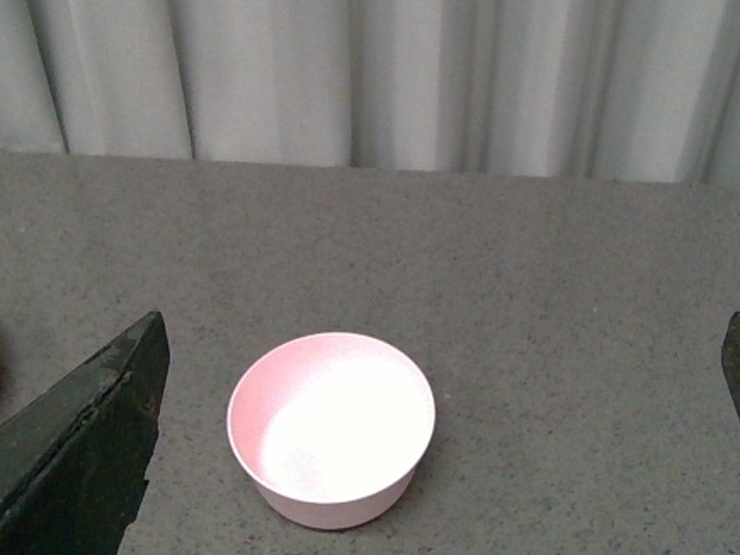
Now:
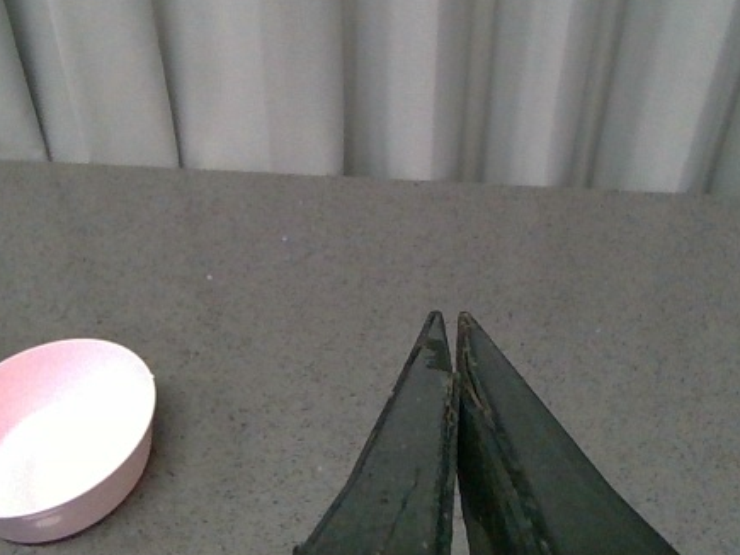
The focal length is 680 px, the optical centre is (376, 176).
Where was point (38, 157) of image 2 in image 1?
[56, 149]
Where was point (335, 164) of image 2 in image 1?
[343, 155]
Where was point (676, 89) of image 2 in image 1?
[672, 81]
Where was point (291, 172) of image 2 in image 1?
[300, 164]
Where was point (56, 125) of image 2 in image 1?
[74, 118]
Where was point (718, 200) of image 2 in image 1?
[714, 189]
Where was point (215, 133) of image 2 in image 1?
[227, 126]
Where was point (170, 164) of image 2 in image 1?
[184, 155]
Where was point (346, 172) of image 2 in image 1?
[353, 164]
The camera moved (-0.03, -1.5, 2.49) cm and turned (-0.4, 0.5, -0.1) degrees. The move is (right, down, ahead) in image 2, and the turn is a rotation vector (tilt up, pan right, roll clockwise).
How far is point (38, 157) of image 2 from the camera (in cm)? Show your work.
Match in image 1: (56, 149)
Lens distortion: small
With the camera's turn undone = (56, 149) rotated by (0.4, -0.5, 0.1) degrees = (49, 144)
Shift in y = 144 - 157 = -13 px
Pixels from centre = 144 - 176 = -32 px
Depth = (focal length * move down - pixels from centre * move ahead) / shift = (680 * (-1.5) - (-32) * 2.49) / (-13) = (-1020 - (-79.68)) / (-13) = -940.32 / (-13) = 72.3 cm
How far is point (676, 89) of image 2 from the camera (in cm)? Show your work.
Match in image 1: (672, 81)
Lens distortion: small
With the camera's turn undone = (672, 81) rotated by (0.4, -0.5, 0.1) degrees = (665, 77)
Shift in y = 77 - 89 = -12 px
Pixels from centre = 77 - 176 = -99 px
Depth = (focal length * move down - pixels from centre * move ahead) / shift = (680 * (-1.5) - (-99) * 2.49) / (-12) = (-1020 - (-246.51)) / (-12) = -773.49 / (-12) = 64.5 cm
